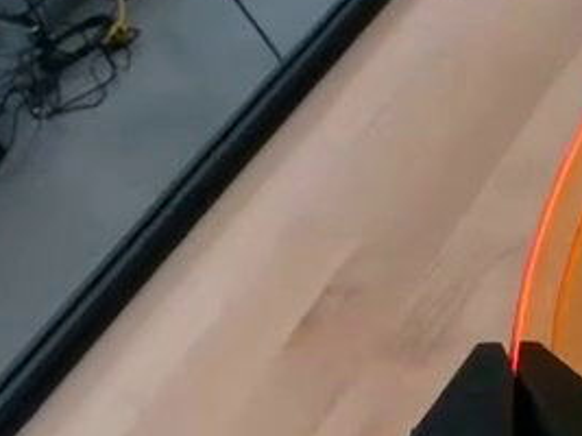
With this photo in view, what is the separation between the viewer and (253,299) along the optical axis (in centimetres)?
39.4

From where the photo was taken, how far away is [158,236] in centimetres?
44.3

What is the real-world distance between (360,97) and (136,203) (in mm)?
1697

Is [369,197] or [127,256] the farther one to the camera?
[127,256]

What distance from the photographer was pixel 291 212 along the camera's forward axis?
423mm

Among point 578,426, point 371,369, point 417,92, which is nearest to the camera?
point 578,426

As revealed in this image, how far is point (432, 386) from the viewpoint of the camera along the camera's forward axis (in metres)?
0.309

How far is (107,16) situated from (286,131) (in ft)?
8.270

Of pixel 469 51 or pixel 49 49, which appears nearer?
pixel 469 51

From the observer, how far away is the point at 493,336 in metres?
0.310

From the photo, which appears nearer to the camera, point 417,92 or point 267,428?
point 267,428

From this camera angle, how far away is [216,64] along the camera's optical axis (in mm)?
2373

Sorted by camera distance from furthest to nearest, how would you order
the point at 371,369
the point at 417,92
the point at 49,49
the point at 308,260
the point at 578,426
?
the point at 49,49
the point at 417,92
the point at 308,260
the point at 371,369
the point at 578,426

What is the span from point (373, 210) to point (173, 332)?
12.9 cm

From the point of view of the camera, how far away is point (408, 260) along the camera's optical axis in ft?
1.182

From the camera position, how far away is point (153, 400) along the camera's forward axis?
0.382m

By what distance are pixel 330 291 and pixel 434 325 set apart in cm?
6.6

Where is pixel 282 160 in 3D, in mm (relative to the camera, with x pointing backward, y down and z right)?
(-457, -36, -4)

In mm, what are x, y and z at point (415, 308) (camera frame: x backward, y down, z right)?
(-340, 44, 61)

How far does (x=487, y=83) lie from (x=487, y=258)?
0.423ft

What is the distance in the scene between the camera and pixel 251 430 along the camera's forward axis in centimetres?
34.1

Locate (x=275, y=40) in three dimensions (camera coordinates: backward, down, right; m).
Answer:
(-2.285, -0.549, -0.036)

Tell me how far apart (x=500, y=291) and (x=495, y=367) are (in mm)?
245
